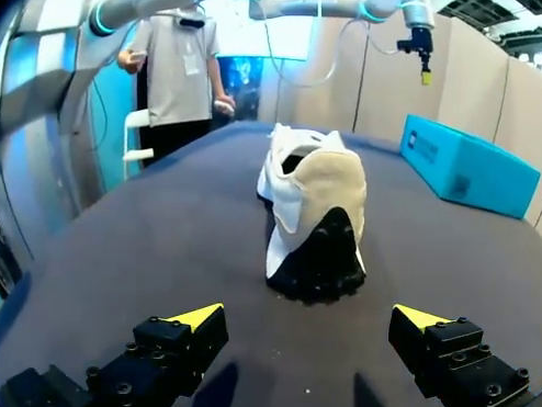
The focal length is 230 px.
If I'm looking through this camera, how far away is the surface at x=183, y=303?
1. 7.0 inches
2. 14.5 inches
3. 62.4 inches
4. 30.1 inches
1.
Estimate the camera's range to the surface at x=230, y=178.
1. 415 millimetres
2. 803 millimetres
1.
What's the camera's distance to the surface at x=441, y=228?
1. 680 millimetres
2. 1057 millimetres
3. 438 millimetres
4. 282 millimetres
4.
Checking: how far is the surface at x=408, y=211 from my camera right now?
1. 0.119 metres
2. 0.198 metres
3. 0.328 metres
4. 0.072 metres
3.
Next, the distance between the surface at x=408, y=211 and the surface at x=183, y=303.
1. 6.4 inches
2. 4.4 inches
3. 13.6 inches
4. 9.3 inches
3.
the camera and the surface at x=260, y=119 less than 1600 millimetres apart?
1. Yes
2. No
2.
